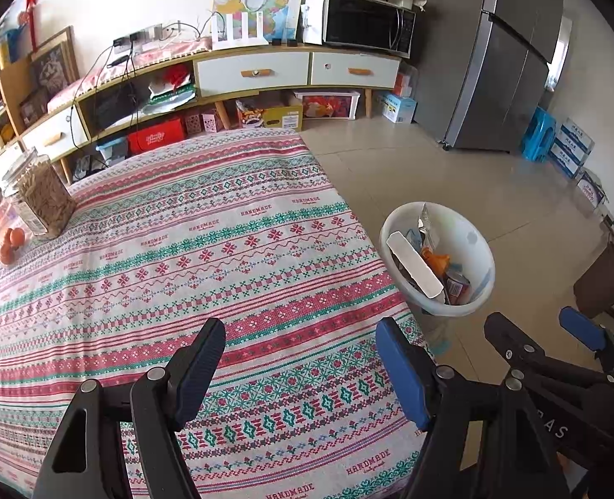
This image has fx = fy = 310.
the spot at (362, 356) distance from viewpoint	22.3 centimetres
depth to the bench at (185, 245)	28.9 centimetres
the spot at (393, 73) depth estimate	103.1 centimetres
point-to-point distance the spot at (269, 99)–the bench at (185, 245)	109.3 centimetres
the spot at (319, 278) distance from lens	27.3 centimetres
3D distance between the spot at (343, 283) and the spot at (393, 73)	126.7 centimetres
